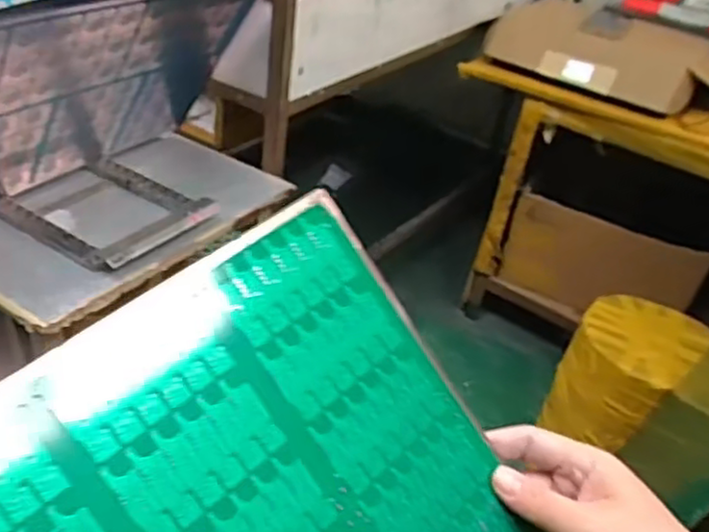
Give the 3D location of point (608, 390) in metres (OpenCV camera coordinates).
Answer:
(0.404, 0.201, 1.148)

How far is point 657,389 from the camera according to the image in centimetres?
110.9

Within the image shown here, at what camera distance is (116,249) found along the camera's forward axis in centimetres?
83.7

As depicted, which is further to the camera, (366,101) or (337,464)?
(366,101)

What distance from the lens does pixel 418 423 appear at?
36.8 cm

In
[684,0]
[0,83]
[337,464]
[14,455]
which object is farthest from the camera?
[684,0]

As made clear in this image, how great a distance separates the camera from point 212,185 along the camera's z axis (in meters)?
1.154

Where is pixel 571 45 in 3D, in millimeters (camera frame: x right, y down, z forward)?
(388, -393, 1327)

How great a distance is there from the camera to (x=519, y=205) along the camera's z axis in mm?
1486

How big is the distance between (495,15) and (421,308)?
63.2 cm

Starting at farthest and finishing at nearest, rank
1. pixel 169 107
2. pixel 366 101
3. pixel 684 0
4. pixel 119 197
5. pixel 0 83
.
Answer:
pixel 366 101, pixel 684 0, pixel 169 107, pixel 119 197, pixel 0 83

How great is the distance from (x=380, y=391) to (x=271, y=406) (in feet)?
0.204

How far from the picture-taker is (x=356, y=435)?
34.5 centimetres

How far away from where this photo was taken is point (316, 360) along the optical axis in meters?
0.345

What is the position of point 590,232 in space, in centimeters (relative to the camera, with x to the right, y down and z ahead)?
(46.3, -6.3, 143.7)

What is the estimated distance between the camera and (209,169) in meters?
1.187

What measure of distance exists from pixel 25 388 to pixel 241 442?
9.6 cm

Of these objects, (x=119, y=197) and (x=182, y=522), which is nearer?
(x=182, y=522)

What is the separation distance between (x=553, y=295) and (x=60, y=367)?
1365 mm

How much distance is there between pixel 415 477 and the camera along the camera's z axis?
0.357 metres

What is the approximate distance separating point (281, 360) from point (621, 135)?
44.55 inches

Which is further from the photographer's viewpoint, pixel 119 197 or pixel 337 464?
pixel 119 197

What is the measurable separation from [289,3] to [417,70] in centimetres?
100.4
